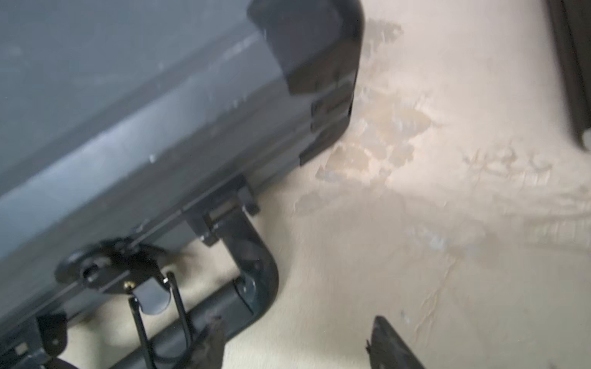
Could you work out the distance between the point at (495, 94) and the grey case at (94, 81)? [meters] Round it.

About 0.24 meters, straight-line.

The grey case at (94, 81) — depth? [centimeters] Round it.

Maybe 10 centimeters.

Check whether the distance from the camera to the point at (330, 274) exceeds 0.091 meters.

Yep.

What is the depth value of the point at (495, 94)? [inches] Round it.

About 8 inches.

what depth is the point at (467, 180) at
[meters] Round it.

Its depth is about 0.17 meters.

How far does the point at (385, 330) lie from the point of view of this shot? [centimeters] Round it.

About 9 centimeters from the camera.

